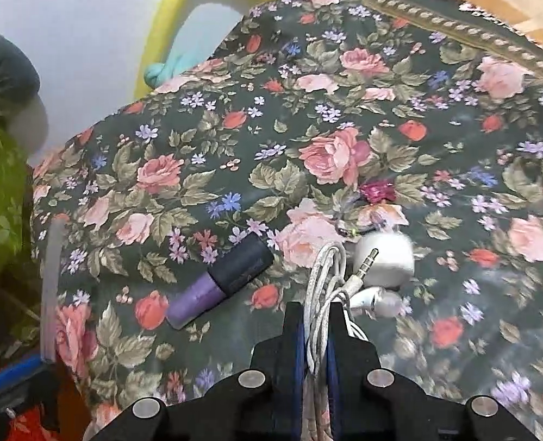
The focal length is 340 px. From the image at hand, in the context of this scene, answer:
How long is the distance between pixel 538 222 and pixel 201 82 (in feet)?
1.179

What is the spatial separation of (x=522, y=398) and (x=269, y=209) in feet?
0.721

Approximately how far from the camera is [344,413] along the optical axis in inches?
2.63

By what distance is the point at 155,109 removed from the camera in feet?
1.108

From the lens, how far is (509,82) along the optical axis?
0.251 metres

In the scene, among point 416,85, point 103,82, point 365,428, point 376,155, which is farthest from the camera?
point 103,82

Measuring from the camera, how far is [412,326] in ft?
0.626

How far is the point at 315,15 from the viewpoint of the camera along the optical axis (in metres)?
0.383

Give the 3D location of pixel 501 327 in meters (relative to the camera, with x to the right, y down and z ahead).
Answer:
(0.147, 0.069, 0.171)

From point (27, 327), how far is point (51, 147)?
0.540 m

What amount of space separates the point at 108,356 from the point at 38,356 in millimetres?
70

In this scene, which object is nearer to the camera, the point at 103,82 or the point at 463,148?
the point at 463,148

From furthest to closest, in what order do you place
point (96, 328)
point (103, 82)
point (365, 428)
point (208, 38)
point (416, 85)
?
point (208, 38), point (103, 82), point (416, 85), point (96, 328), point (365, 428)

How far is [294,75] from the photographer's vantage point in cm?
35.3

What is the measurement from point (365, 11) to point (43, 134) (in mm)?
940

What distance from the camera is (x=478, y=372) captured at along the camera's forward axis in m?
0.161

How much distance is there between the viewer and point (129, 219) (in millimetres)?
256

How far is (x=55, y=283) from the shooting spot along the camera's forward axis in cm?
15.3

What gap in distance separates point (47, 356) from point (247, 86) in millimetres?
307

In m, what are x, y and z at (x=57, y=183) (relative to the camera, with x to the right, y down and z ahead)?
(-0.251, -0.044, 0.333)

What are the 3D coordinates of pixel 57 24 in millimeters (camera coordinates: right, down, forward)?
(-590, -523, 651)

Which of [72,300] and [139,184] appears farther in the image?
[139,184]

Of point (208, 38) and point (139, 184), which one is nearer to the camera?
point (139, 184)
